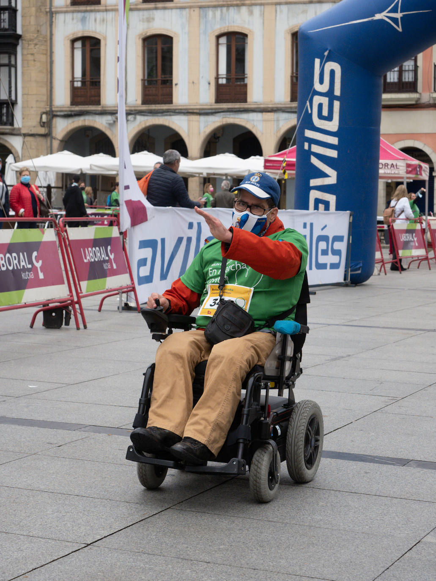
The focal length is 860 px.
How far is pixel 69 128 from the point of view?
36719 mm

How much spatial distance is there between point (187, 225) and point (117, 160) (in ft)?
48.0

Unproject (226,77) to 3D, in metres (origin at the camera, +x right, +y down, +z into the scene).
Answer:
(0.36, -8.69, 35.19)

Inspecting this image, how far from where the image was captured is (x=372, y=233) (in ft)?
46.9

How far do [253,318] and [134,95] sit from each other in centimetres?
3318

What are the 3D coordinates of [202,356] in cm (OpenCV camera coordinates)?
(-7, 31, 403)

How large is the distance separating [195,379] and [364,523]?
99cm

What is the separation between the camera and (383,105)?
111 ft

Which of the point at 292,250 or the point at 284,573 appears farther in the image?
the point at 292,250

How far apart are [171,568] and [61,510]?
764 mm

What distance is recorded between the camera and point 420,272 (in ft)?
59.4

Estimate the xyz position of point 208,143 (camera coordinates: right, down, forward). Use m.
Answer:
(-0.41, -6.46, 37.88)

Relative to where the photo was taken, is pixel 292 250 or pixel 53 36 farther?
pixel 53 36

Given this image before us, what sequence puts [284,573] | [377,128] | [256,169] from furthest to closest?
[256,169] > [377,128] > [284,573]

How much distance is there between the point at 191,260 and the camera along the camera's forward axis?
10.9m

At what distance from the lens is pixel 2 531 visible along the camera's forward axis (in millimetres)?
3379

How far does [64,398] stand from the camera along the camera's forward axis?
5.75 m

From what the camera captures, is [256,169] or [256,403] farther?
[256,169]

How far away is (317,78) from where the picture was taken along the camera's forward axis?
13.4 m

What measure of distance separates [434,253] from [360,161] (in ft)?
23.9

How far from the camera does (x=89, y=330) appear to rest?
29.7 ft

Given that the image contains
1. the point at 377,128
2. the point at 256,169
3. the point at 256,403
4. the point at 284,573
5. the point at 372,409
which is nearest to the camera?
the point at 284,573

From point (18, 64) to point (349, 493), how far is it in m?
35.5
